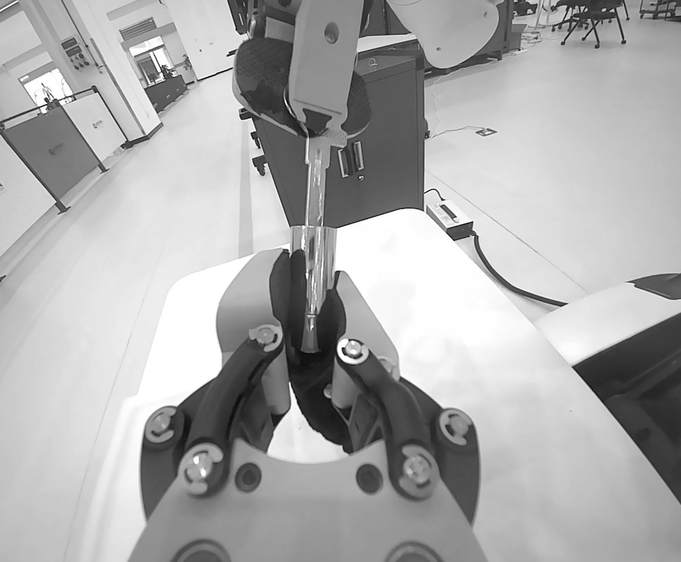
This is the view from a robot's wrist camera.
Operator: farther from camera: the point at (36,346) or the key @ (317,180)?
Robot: The point at (36,346).
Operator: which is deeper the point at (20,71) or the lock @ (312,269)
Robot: The point at (20,71) sits farther back.
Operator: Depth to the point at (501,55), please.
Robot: The depth is 13 ft.
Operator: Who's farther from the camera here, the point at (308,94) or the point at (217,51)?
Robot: That's the point at (217,51).
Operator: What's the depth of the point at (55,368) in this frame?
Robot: Its depth is about 4 ft.
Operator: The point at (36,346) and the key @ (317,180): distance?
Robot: 8 ft or so.
